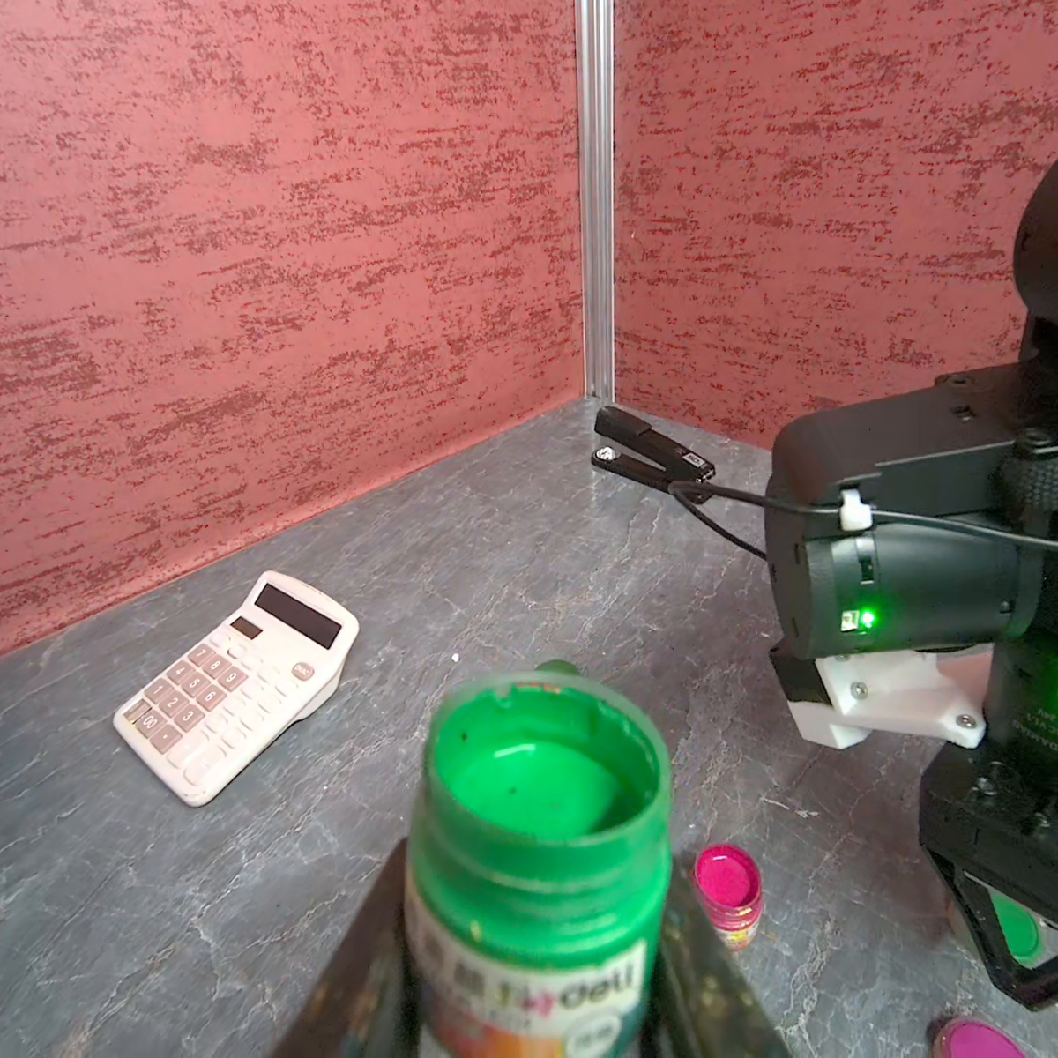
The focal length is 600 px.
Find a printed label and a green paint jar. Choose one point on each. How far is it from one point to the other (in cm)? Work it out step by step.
Printed label: pixel (501, 1011), depth ~ 6.2 cm
Green paint jar: pixel (536, 887), depth ~ 5.8 cm
Difference across the image ~ 1.5 cm
Depth difference = 6.2 - 5.8 = 0.4 cm
Total distance = sqrt(difference across the image**2 + depth difference**2) = sqrt(1.5**2 + 0.4**2) = 1.6 cm
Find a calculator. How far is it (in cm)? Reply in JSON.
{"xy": [260, 674], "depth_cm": 41.7}
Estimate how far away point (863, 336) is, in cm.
63.8
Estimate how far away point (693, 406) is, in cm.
83.1
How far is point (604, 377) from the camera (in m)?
0.90
